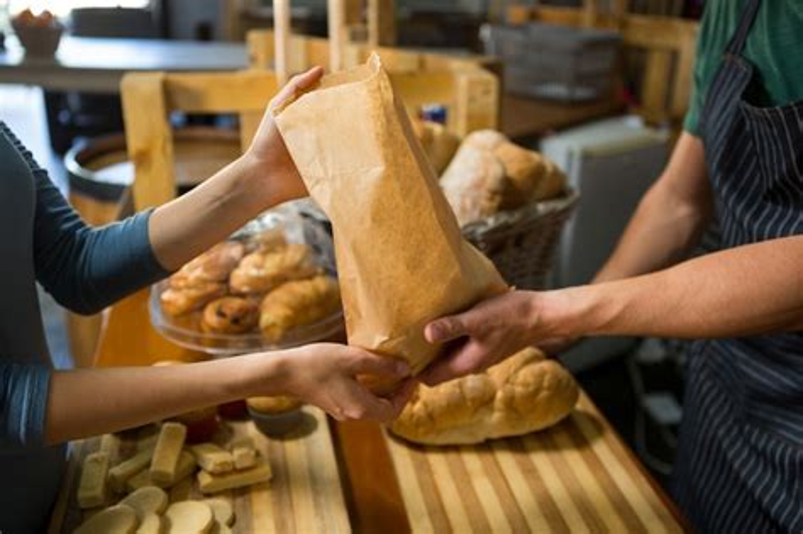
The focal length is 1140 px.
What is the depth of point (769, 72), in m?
1.518
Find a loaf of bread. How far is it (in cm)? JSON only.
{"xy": [490, 402], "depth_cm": 151.4}
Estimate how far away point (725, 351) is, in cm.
162.0
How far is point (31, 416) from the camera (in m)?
1.206
